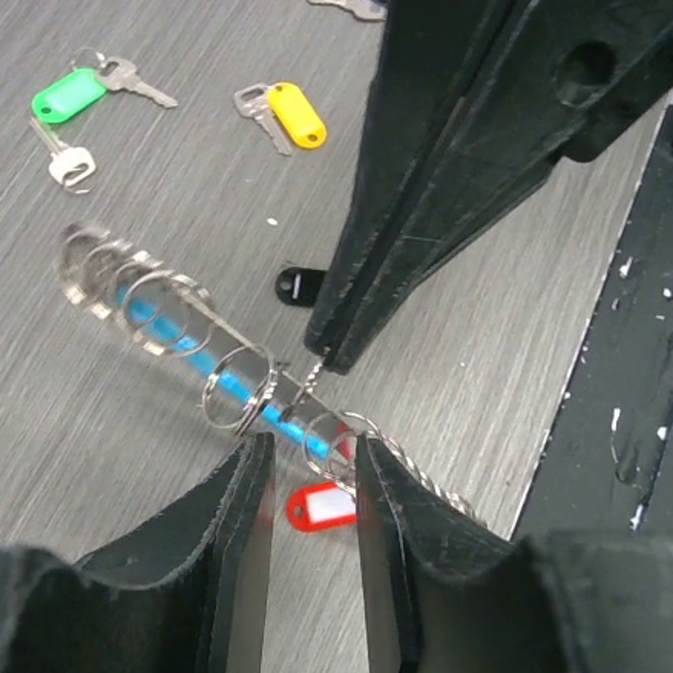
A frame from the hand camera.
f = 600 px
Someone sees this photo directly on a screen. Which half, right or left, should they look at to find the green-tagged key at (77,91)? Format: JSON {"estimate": "left"}
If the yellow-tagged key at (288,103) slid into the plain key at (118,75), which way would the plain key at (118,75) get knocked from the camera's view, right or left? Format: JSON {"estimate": "left"}
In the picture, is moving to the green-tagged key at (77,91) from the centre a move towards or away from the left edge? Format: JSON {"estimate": "towards"}
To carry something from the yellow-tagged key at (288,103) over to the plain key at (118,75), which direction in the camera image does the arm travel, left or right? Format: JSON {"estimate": "left"}
